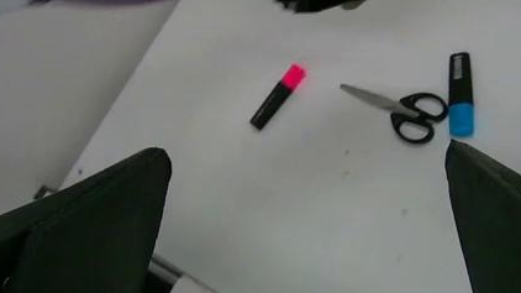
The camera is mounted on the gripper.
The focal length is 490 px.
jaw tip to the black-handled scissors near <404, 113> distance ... 0.431m
